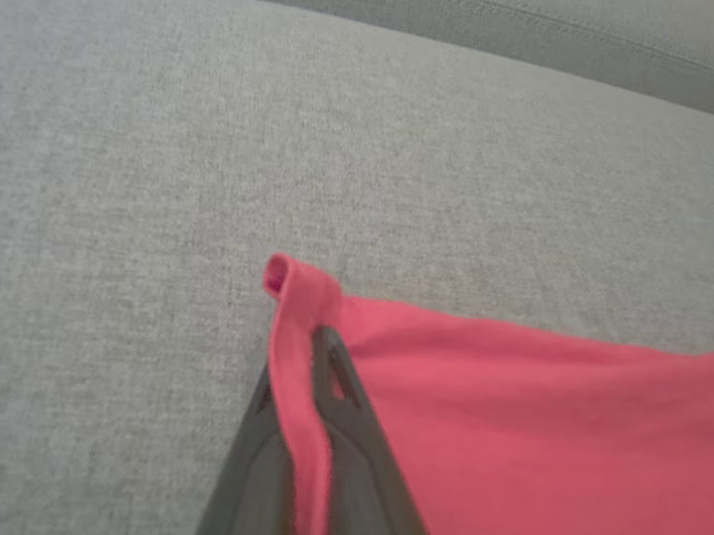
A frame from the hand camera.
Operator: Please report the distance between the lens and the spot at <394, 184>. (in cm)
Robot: It's roughly 14.8 cm from the lens.
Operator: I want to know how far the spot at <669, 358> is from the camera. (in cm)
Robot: 12.5 cm, roughly.
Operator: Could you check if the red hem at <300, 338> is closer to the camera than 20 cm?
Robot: Yes
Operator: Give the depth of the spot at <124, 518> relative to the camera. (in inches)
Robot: Depth: 3.0 in.
